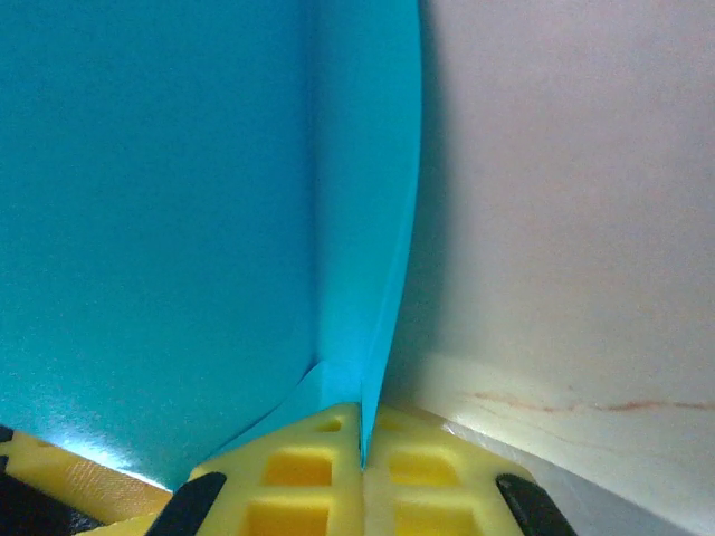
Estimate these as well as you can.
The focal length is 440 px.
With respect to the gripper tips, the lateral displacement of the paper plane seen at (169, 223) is 34 millimetres to the left.
